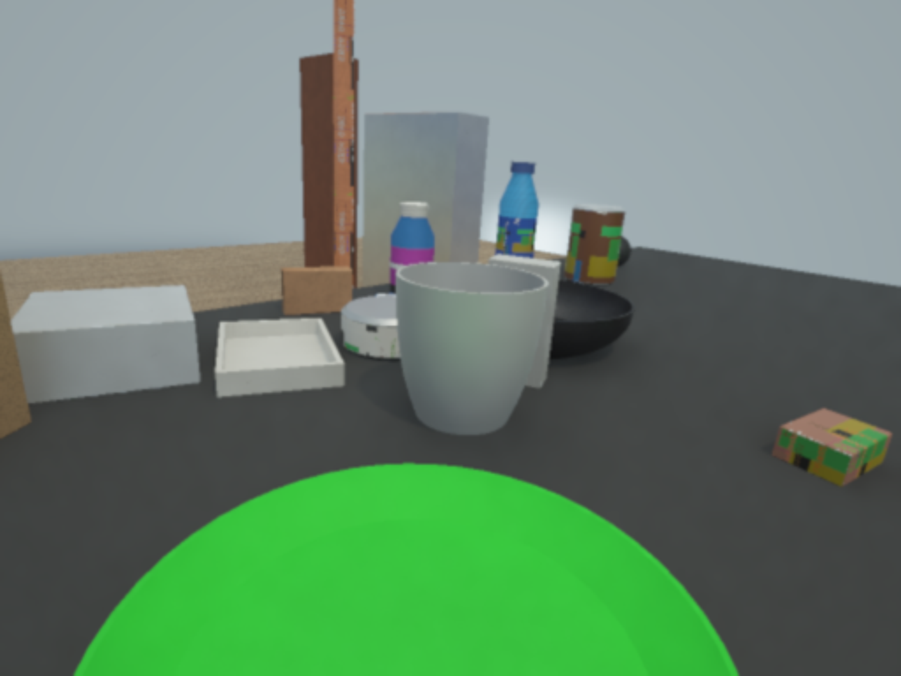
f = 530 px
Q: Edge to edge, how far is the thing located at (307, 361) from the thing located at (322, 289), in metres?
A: roughly 0.072 m
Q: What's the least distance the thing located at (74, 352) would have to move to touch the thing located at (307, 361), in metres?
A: roughly 0.012 m
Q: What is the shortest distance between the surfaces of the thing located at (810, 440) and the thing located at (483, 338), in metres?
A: roughly 0.148 m
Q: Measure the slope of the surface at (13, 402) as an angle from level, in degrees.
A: roughly 90 degrees
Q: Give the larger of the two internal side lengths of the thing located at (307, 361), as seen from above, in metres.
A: roughly 0.106 m
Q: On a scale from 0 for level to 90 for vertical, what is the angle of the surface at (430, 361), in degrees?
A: roughly 82 degrees
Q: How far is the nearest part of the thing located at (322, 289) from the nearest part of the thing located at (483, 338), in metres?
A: roughly 0.209 m
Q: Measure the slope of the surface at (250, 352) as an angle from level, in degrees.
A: roughly 0 degrees
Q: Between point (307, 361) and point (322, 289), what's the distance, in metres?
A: roughly 0.151 m
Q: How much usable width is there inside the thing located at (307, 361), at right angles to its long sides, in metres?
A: roughly 0.075 m
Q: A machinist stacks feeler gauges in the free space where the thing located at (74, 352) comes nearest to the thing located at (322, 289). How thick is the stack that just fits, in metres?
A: roughly 0.101 m
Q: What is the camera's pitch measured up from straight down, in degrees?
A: roughly 72 degrees
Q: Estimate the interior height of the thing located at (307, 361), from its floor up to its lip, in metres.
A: roughly 0.013 m
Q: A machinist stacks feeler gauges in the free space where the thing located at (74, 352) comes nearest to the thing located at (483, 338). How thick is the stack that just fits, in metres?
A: roughly 0.138 m
